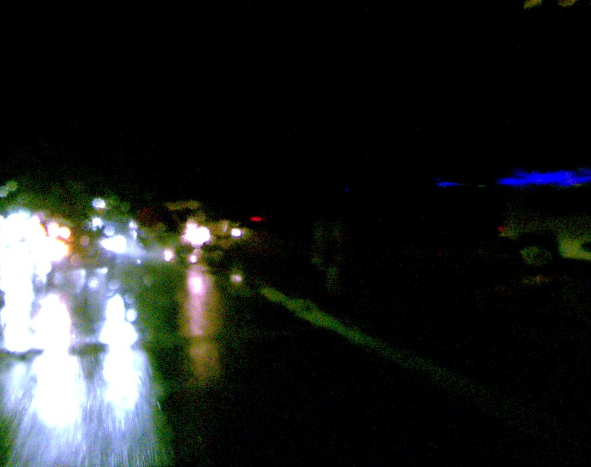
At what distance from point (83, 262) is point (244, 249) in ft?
28.9

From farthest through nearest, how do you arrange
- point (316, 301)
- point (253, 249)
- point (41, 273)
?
point (253, 249) → point (41, 273) → point (316, 301)

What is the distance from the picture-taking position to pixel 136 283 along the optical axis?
1111cm

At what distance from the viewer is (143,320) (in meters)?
7.43

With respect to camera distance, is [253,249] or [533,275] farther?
[253,249]

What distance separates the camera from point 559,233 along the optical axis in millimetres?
11625

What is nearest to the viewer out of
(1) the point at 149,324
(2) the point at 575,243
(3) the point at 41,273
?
(1) the point at 149,324

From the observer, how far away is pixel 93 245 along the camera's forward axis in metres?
11.1

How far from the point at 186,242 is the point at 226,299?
18.4 ft

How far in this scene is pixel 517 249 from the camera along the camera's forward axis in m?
12.1

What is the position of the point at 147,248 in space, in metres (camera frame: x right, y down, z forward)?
(-5.22, 0.53, 16.28)

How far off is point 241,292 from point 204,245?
6093 mm

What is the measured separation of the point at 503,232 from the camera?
40.3ft

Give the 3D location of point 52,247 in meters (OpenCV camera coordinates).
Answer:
(-5.82, 0.34, 10.74)

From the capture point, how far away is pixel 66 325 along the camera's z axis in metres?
7.13

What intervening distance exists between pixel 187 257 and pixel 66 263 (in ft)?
13.7

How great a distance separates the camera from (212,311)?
8245 millimetres

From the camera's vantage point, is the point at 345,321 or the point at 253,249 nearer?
the point at 345,321

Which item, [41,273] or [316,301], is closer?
[316,301]

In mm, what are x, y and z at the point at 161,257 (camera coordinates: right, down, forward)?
(-4563, 789, 15756)

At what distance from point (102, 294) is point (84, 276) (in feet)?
1.88

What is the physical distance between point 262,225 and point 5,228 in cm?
2038

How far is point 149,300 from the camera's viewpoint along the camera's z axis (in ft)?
29.8
